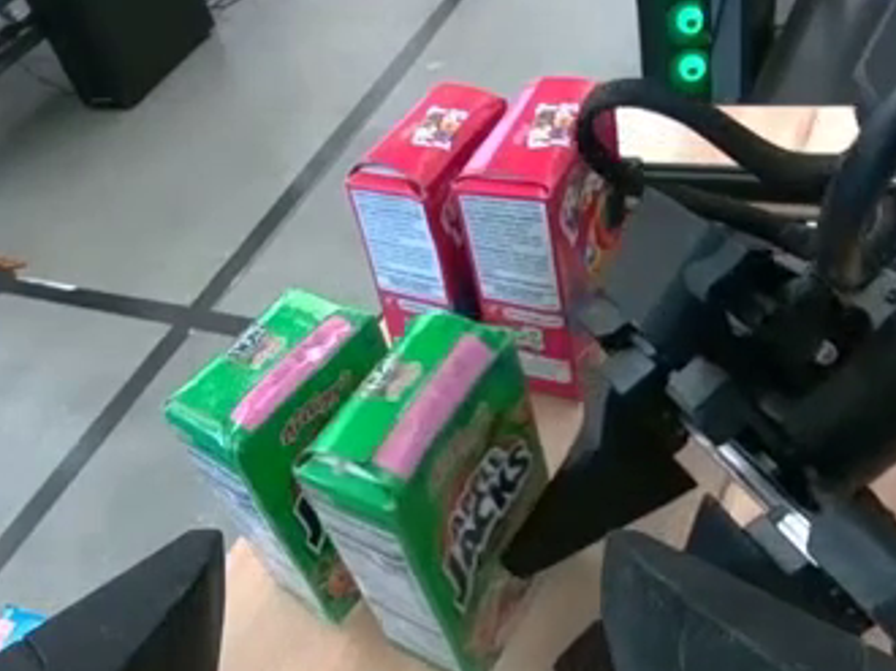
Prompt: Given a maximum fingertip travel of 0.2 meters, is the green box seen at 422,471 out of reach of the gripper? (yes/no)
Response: No.

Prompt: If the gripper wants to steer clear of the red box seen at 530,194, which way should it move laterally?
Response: left

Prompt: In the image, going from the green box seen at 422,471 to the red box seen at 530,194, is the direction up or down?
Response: up

